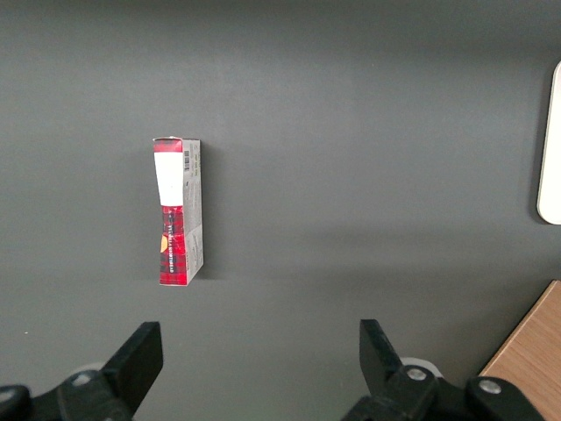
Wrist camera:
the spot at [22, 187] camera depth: 53.4 centimeters
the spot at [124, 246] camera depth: 55.4 centimeters
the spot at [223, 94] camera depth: 50.8 centimeters
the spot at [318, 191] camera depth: 53.8 centimeters
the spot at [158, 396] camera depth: 62.7 centimeters
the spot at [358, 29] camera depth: 49.0 centimeters
